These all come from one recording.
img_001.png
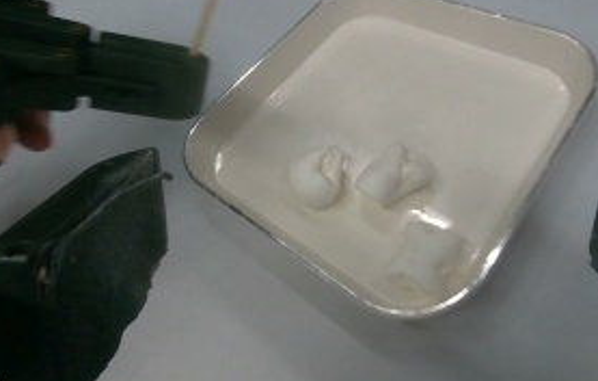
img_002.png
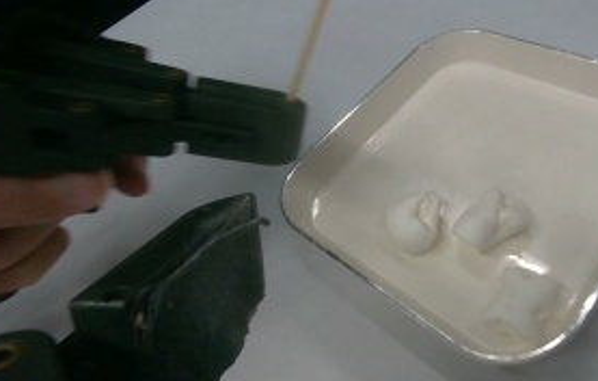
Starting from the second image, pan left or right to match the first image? right
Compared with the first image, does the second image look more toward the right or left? left
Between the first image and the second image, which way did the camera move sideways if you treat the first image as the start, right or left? left
